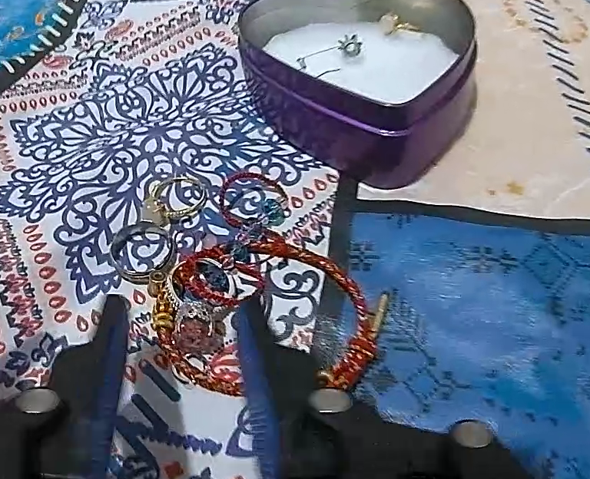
The surface at (257, 73) or the surface at (154, 388): which one is nearer the camera?
the surface at (154, 388)

What's the distance to the surface at (40, 345) from the camera position?
12.9 cm

Which is farther away in this picture, the surface at (491, 390) or the surface at (270, 27)?
the surface at (270, 27)

So is the surface at (159, 23) further from the camera than 10 cm, would you say? True or false?
true

How far does the surface at (347, 266) lie from the point of view of this shot?
14.5 cm

What's the 3D distance the surface at (154, 388) to the surface at (257, 73)?
11.6 cm

Say how far the surface at (347, 266) is from the surface at (270, 27).
11.2 cm

